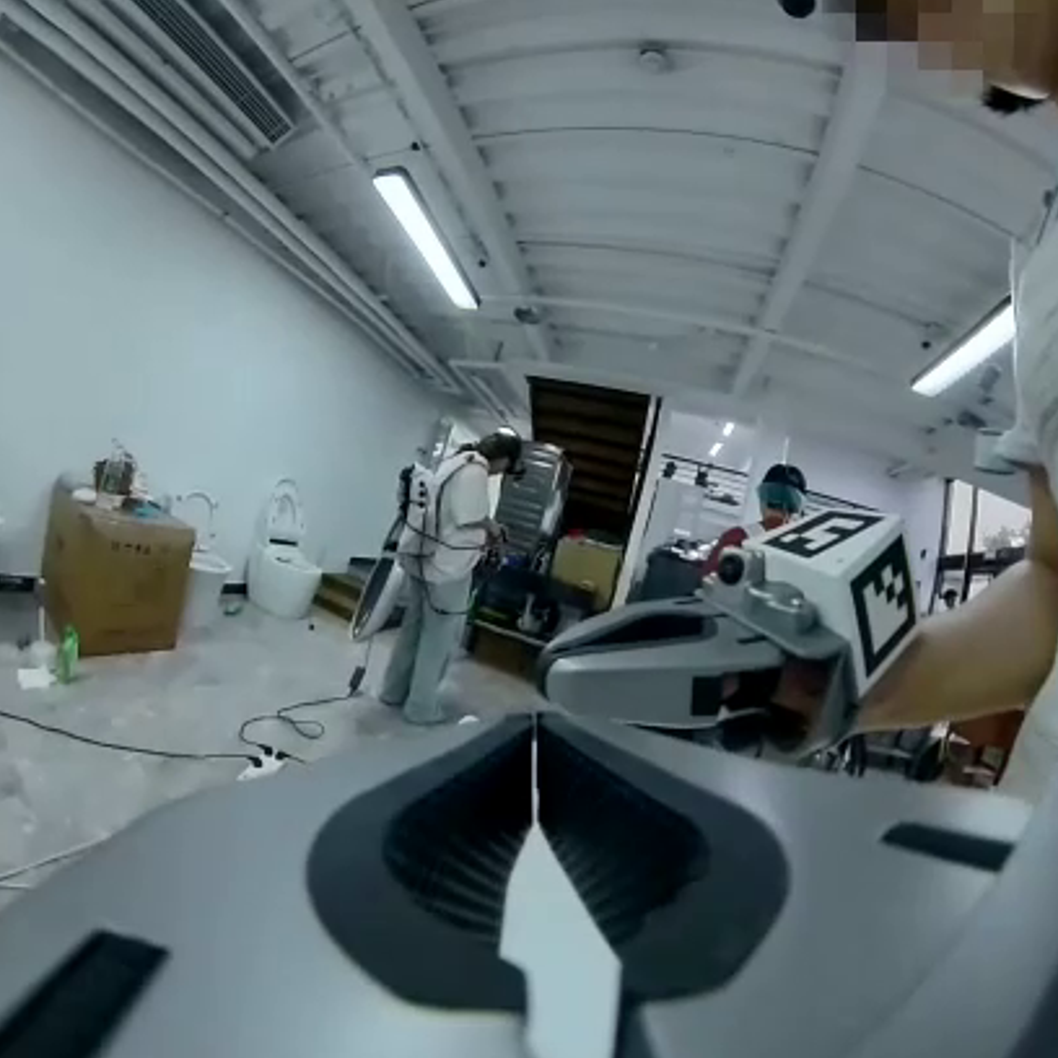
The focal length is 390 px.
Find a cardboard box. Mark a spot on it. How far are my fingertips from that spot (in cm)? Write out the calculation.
Where the fingertips would meet: pixel (554, 708), depth: about 11.0 cm
Cardboard box: pixel (587, 564), depth: about 313.4 cm
Forward = object depth - fingertip depth = 313.4 - 11.0 = 302.4 cm
Right of the fingertips: about 47.4 cm
Down from the fingertips: about 23.3 cm
Straight-line distance = sqrt(forward^2 + right^2 + down^2) = sqrt(302.4^2 + 47.4^2 + 23.3^2) = 307.0 cm
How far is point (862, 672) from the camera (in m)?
0.141
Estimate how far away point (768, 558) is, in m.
0.191
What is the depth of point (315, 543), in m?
3.180
